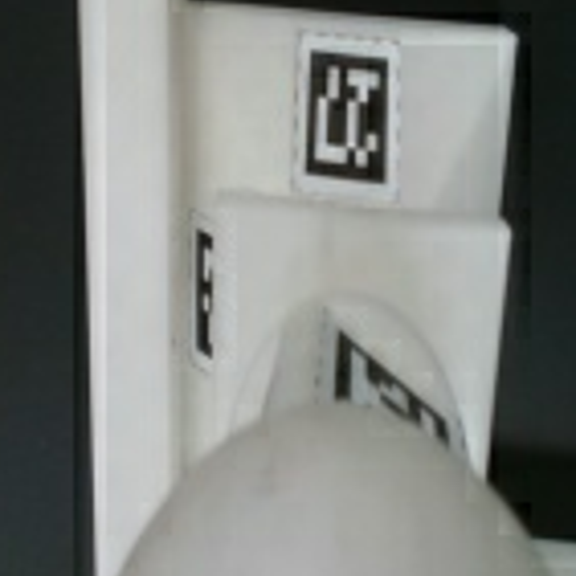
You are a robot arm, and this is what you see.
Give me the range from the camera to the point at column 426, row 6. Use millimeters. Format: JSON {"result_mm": 175}
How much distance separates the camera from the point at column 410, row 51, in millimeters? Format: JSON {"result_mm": 167}
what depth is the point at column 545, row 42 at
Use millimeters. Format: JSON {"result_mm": 177}
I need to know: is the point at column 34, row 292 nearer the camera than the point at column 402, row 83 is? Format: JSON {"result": false}
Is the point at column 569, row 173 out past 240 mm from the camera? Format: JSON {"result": false}
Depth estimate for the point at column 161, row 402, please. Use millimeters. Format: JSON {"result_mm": 166}
